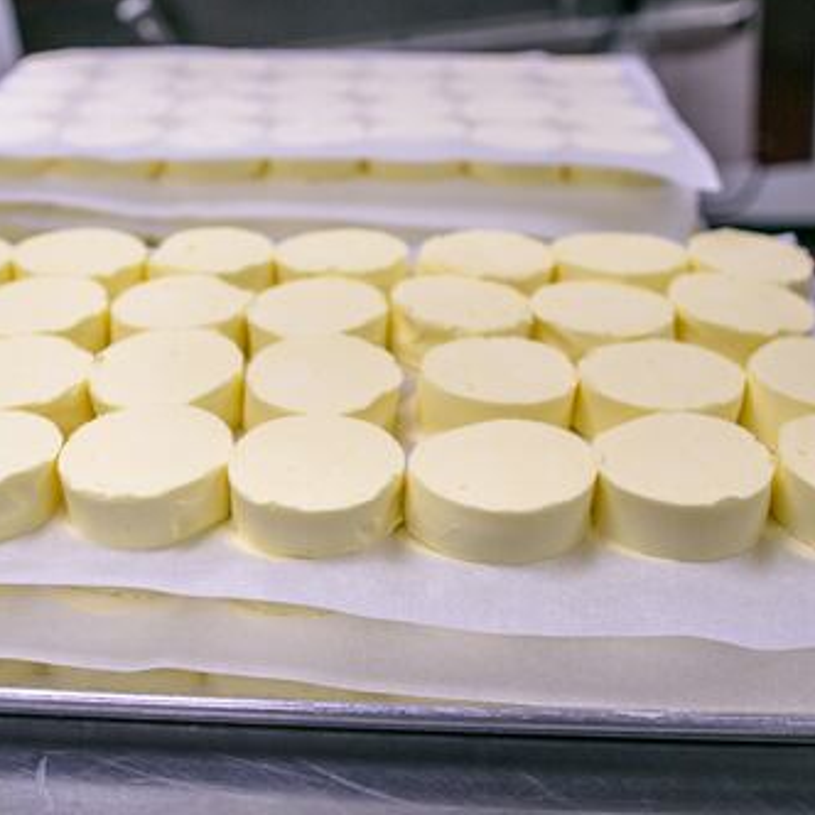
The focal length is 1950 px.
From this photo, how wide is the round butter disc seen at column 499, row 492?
Maybe 8.2 cm.
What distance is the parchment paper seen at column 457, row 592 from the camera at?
Looks like 83.4 cm.
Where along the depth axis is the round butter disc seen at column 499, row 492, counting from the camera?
Close to 84.8 cm.
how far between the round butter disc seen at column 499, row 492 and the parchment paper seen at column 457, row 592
roughly 4.8 cm
